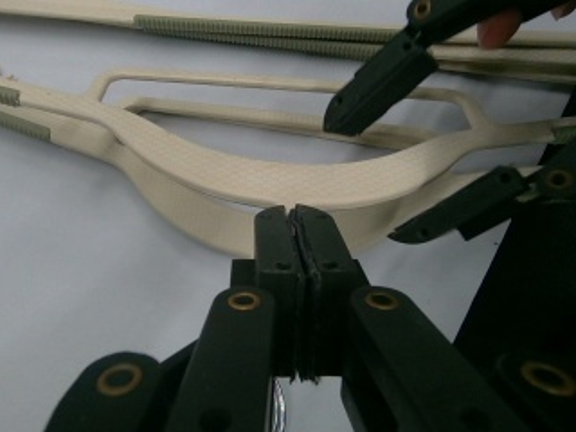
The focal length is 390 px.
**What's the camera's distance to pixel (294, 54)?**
20.5 cm

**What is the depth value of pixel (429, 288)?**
17.0 cm

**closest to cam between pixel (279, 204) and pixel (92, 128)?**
pixel (279, 204)

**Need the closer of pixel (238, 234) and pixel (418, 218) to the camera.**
pixel (418, 218)

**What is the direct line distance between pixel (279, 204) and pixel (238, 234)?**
6.1 cm

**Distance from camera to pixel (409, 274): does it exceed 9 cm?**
yep

